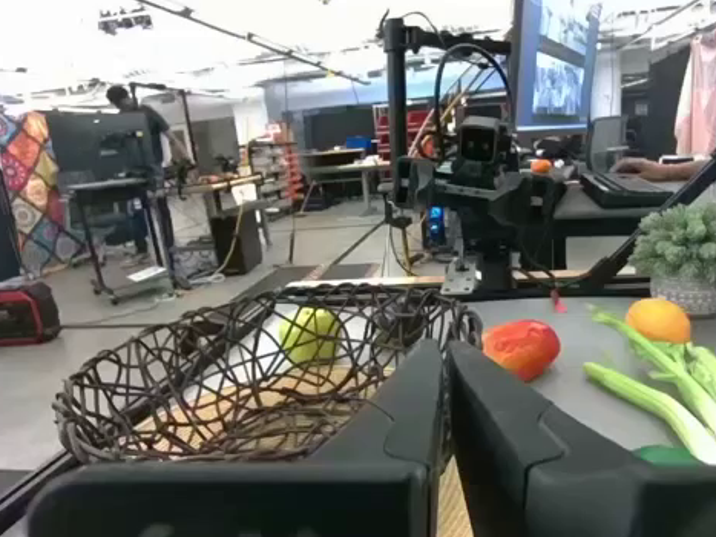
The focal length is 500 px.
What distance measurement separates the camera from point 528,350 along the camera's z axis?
1.272 feet

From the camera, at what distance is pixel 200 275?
3.682m

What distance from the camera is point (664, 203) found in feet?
1.868

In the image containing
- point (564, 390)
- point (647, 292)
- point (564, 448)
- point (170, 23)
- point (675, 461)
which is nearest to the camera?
point (564, 448)

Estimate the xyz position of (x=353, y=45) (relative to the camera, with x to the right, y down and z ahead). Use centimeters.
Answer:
(-3.4, -205.7, 461.2)

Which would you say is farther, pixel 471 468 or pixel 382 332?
pixel 382 332

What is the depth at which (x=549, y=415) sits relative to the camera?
69 mm

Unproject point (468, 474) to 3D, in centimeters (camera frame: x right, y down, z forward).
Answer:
(1.9, 3.5, 8.3)

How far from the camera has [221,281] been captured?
3.554 meters

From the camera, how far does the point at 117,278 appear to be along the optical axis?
3.807 m

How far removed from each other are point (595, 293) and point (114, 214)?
3917 mm

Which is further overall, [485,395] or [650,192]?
[650,192]

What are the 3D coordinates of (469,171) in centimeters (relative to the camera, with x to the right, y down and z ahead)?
(12.7, -11.0, 55.5)

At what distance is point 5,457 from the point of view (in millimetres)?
1971

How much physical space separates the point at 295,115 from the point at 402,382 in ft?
15.930

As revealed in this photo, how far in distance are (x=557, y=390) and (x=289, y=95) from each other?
4712 millimetres

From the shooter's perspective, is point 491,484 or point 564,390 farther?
point 564,390

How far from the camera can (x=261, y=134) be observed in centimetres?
474.8

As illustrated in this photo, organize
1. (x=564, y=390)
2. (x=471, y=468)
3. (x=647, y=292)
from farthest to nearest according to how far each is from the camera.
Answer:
(x=647, y=292) > (x=564, y=390) > (x=471, y=468)

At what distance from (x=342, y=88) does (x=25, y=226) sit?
9.309ft

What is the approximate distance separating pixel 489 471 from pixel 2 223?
189.50 inches

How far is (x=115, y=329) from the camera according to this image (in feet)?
10.059

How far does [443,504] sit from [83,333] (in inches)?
128.20
